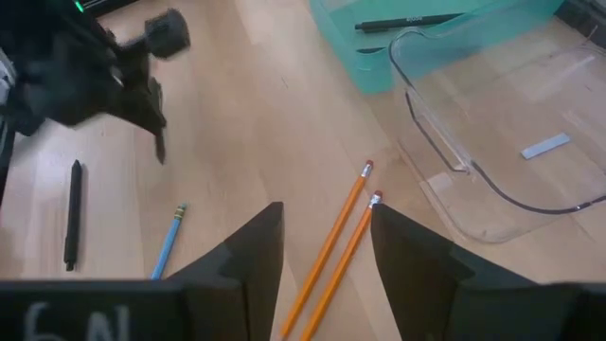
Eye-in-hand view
What is the fingertip distance to the teal bin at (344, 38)?
a) 39.2 cm b) 27.6 cm
Answer: b)
Tell me whether the jaws would still fall short of the light-blue pencil at (169, 241) once pushed 41 cm along their axis.
a) No b) Yes
Answer: a)
Determine the axial distance between the fingertips and the orange pencil at (358, 186).
a) 10.7 cm b) 3.9 cm c) 6.4 cm d) 17.6 cm
Answer: d)
Sideways and up-down adjustment to point the claw at the light-blue pencil at (169, 241)?
a) left by 14.5 cm / down by 11.9 cm b) right by 14.5 cm / up by 11.9 cm c) left by 14.5 cm / up by 11.9 cm d) right by 14.5 cm / down by 11.9 cm
Answer: a)
Relative to the hand, does the orange pencil at (358, 186) fall on the left or right?
a) left b) right
Answer: b)
